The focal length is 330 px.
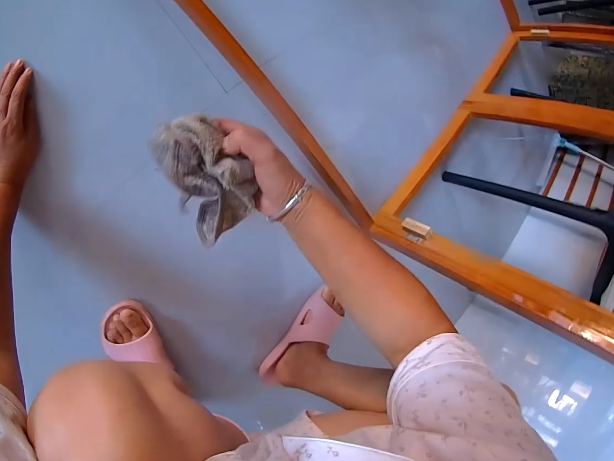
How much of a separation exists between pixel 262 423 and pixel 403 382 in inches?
18.85

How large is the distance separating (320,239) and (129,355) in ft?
1.133

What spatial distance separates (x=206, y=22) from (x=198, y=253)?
0.345m

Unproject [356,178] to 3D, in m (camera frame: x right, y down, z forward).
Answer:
(0.188, -0.198, 1.254)

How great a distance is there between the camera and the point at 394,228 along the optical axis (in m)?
0.579

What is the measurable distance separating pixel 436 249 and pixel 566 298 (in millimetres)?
234

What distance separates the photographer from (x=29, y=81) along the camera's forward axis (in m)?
0.271

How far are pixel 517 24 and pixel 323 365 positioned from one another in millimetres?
1067

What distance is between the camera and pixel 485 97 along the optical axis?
25.78 inches

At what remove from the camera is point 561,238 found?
3.040 ft

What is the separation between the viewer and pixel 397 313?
0.324 m

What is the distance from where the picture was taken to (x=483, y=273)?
0.415m

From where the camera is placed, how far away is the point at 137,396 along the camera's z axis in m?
0.185

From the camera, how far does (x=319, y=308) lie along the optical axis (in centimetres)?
61.2

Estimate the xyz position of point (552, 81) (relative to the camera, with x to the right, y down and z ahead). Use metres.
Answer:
(1.026, -0.588, 0.982)

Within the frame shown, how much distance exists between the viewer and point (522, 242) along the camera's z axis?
1015mm

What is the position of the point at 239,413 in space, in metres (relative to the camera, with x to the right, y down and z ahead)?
(-0.133, 0.374, 0.592)
